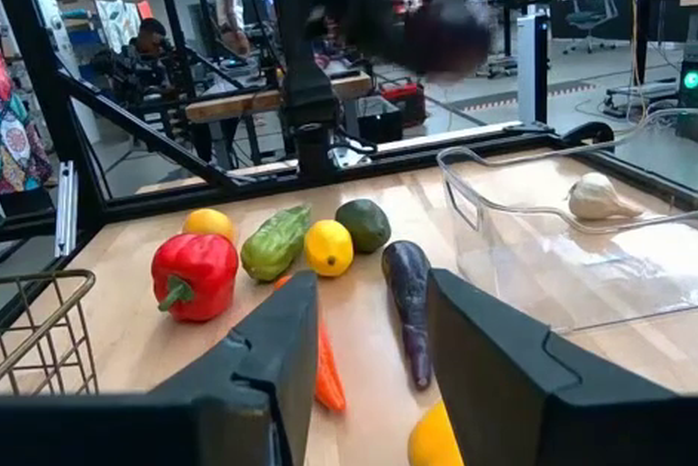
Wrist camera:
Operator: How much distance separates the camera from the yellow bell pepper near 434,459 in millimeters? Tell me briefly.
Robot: 209mm.
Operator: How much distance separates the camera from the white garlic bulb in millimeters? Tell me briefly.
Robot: 479mm.
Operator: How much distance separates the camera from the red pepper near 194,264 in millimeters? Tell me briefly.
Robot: 417mm.
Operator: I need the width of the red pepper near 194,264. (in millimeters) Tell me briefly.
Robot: Around 71mm across.
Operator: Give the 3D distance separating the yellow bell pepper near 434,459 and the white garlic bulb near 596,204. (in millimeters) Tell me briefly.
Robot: My estimate is 372mm.
